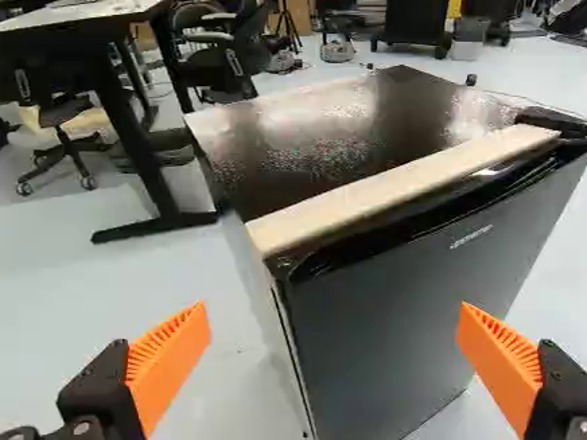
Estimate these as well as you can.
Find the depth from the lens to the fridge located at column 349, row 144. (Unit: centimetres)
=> 42.9 centimetres
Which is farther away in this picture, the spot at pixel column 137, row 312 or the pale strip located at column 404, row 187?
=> The spot at pixel column 137, row 312
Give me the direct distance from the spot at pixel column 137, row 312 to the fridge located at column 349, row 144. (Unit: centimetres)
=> 116.8 centimetres
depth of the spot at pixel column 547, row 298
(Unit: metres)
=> 1.074 metres
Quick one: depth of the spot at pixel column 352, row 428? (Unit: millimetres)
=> 560 millimetres
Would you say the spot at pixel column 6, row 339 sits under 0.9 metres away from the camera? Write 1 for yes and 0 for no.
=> 0
